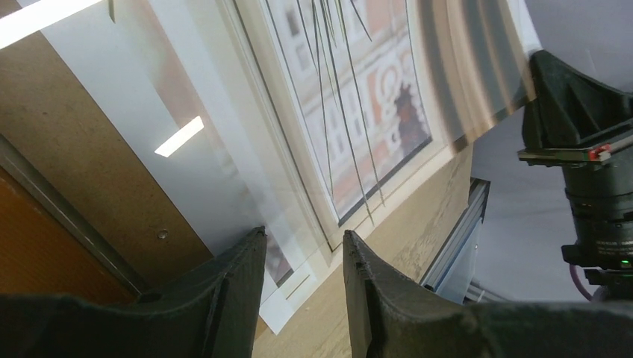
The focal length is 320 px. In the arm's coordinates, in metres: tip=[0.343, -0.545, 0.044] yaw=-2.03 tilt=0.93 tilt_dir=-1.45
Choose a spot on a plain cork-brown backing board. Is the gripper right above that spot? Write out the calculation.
Plain cork-brown backing board: at (56, 126)
Spot straight below the gripper: (277, 221)
Gap right in the image ≈ -0.075 m
Gap up in the image ≈ 0.060 m
Image right, in the arm's axes = (cos(yaw), sin(yaw)) = (cos(-2.03), sin(-2.03)) = (-0.443, -0.896)
Image up, in the arm's axes = (-sin(yaw), cos(yaw)) = (0.896, -0.443)
Move = gap right × image right + gap up × image up = -0.075 × (-0.443, -0.896) + 0.060 × (0.896, -0.443) = (0.087, 0.041) m
Target = tip + move = (0.343, -0.545) + (0.087, 0.041) = (0.430, -0.504) m
Distance to move = √(0.087² + 0.041²) = 0.096 m
Lined up (within 0.02 m)? 0.096 ≥ 0.02, so no
